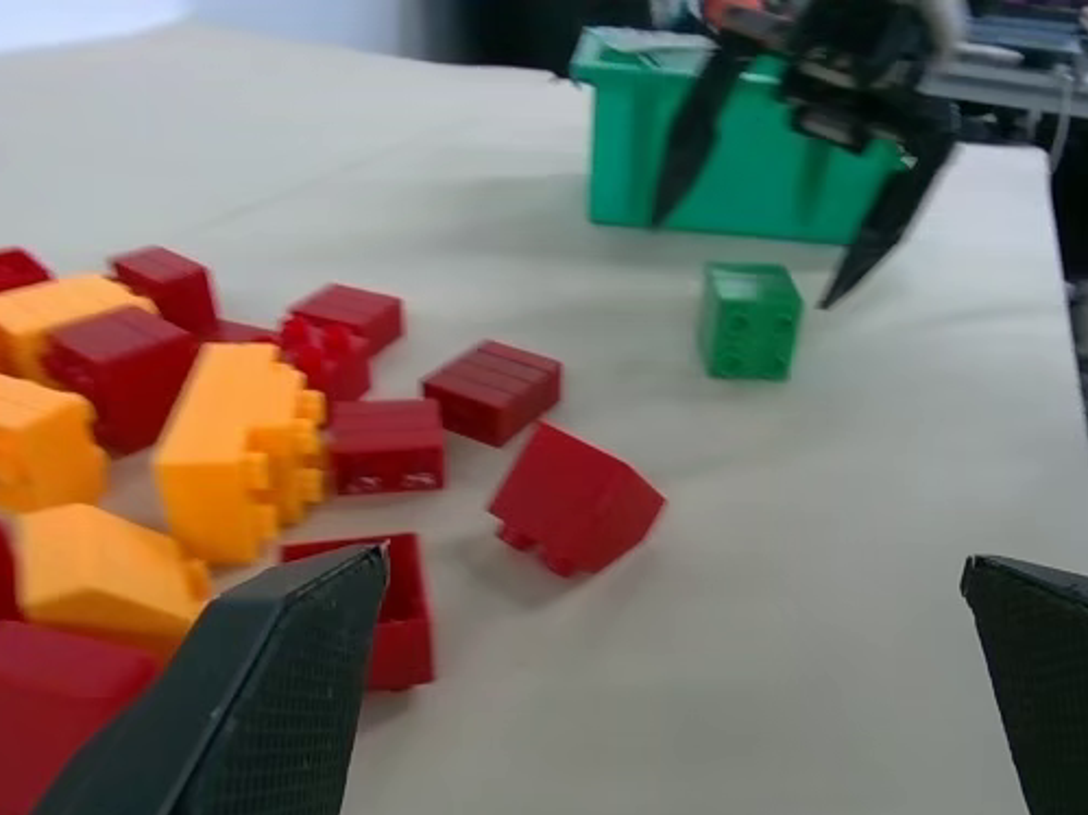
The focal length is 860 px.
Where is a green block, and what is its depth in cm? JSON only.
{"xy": [751, 317], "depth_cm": 30.7}
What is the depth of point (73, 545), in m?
0.173
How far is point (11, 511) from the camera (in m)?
0.225
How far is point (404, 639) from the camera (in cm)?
17.8
